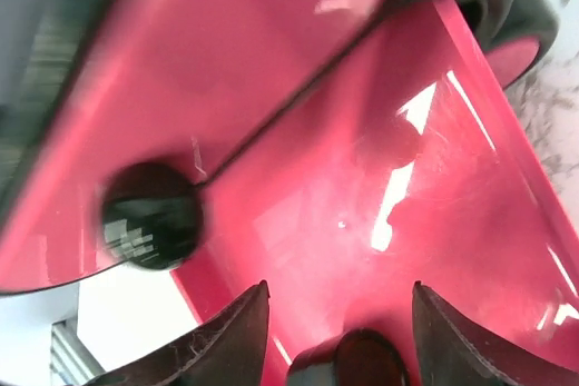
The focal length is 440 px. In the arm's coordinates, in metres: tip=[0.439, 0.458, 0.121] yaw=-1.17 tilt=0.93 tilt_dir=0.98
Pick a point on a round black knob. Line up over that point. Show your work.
Round black knob: pixel (153, 214)
Going straight down, the gripper lands at: (394, 275)
Error right in the picture ≈ -0.019 m
Error up in the picture ≈ 0.031 m
Picture right, in the arm's axes = (cos(yaw), sin(yaw)) = (cos(-1.17), sin(-1.17)) = (0.390, -0.921)
Picture up, in the arm's axes = (-sin(yaw), cos(yaw)) = (0.921, 0.390)
Move = error right × picture right + error up × picture up = -0.019 × (0.390, -0.921) + 0.031 × (0.921, 0.390) = (0.021, 0.030) m
Goal = tip + move = (0.439, 0.458) + (0.021, 0.030) = (0.460, 0.488) m
Distance to move = √(0.021² + 0.030²) = 0.037 m
Already lined up (within 0.02 m)? 0.037 ≥ 0.02, so no
